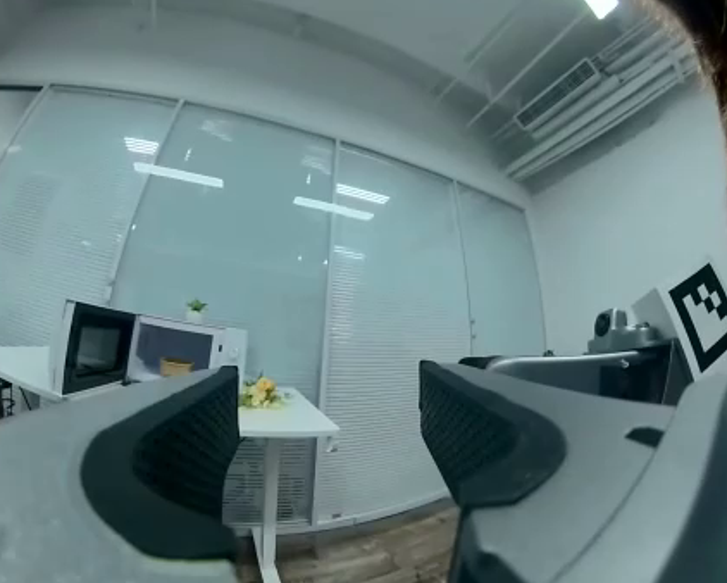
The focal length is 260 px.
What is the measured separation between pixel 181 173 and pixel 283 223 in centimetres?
65.2

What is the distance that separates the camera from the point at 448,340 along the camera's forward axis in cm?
177.8

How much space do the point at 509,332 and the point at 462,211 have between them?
42.76 inches

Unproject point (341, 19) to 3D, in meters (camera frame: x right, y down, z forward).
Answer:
(-0.096, -2.090, 1.347)

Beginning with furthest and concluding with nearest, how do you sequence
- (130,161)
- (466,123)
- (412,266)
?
(466,123) > (412,266) > (130,161)

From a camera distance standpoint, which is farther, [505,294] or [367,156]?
[505,294]

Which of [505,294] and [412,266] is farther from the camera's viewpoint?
[505,294]

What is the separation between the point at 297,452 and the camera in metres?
1.198

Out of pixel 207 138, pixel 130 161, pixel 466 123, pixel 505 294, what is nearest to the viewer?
pixel 130 161

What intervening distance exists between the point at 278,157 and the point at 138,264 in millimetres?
1014

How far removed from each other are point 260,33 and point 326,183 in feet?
5.455

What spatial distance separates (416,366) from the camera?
1.614 metres

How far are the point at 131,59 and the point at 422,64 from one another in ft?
8.168

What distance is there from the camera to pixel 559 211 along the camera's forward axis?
2336 millimetres

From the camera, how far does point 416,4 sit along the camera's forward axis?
1.231 metres

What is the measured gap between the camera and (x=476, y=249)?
210.2cm

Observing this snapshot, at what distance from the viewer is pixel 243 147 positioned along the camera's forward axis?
130.5 centimetres

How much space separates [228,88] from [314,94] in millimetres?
667

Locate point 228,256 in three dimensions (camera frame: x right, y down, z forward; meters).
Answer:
(-0.680, -0.162, 1.193)

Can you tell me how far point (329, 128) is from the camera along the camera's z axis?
1616mm

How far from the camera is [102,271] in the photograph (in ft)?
2.860

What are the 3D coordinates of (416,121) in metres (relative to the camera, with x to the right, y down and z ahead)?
(0.533, -1.545, 2.082)

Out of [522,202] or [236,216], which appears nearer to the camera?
[236,216]
